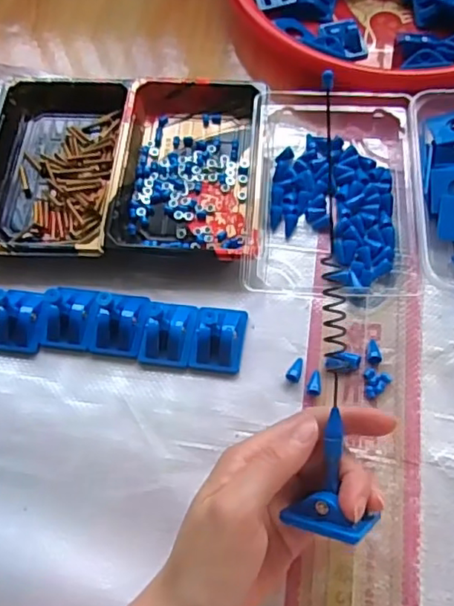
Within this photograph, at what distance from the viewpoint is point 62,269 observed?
0.430 meters

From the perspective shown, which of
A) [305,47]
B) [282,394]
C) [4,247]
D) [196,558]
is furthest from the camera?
[305,47]

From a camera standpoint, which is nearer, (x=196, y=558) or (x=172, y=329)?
(x=196, y=558)

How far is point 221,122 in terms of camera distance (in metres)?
0.484

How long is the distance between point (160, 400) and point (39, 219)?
176 mm

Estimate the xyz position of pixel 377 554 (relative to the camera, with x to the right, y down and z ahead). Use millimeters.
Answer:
(86, 144, 337)

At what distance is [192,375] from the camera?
0.394 meters

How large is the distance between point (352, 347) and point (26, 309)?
0.731 ft

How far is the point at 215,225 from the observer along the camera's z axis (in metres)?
0.441

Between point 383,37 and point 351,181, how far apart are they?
16.7cm

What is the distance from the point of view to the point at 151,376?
39.6cm

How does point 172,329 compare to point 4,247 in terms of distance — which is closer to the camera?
point 172,329

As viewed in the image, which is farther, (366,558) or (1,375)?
(1,375)

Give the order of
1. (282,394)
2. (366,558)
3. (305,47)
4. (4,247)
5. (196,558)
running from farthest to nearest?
(305,47)
(4,247)
(282,394)
(366,558)
(196,558)

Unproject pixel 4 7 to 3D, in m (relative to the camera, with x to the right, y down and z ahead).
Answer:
(-0.211, -0.282, 0.571)

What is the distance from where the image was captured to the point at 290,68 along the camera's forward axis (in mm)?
498

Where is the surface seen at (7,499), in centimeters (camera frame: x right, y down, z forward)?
(-13.3, 11.9, 37.1)

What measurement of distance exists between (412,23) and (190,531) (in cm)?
46.3

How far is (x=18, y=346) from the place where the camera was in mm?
412

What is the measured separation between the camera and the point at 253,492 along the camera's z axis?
0.890 feet

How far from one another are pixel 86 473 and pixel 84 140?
10.35 inches

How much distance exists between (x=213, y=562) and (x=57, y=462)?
152 millimetres

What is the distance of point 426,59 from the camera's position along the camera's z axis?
1.499ft
